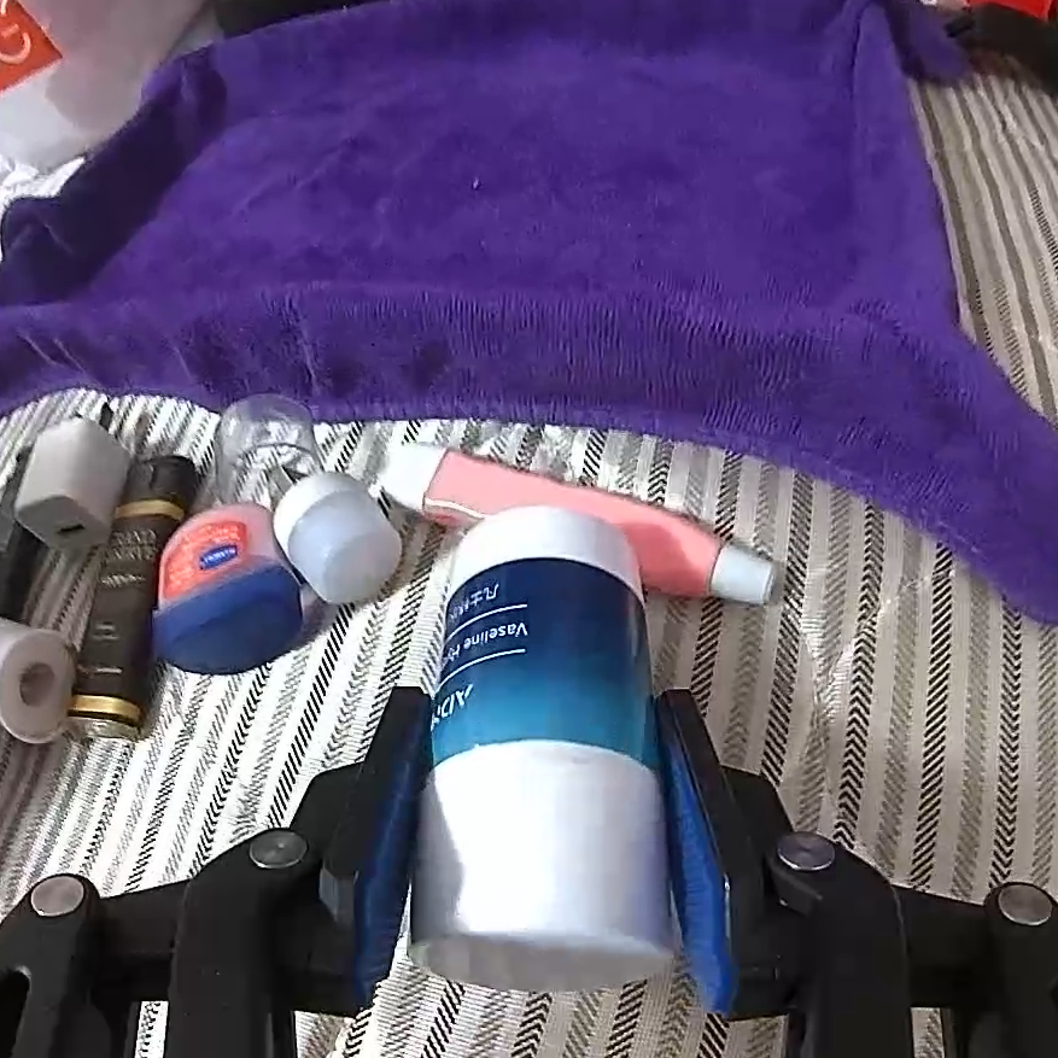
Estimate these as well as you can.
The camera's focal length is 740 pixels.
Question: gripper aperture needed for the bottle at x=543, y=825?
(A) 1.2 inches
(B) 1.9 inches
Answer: A

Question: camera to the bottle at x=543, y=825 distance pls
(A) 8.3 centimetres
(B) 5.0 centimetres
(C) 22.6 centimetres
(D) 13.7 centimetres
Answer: A

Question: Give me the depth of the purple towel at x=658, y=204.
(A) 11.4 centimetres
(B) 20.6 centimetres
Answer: B

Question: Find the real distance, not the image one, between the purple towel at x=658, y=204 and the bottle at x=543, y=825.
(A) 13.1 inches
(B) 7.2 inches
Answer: B

